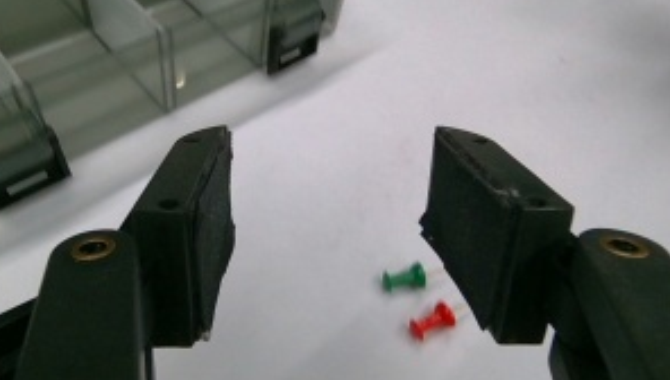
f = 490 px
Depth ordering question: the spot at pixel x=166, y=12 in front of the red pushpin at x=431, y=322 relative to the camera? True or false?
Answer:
False
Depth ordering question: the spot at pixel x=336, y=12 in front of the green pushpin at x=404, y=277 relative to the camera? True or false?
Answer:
False
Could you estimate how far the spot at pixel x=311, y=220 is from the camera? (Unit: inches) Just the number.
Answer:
7.0
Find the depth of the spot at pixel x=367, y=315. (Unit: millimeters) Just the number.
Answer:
161
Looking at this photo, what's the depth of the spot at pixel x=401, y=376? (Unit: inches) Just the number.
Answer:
6.0
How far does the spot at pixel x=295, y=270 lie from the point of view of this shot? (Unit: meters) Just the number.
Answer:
0.165
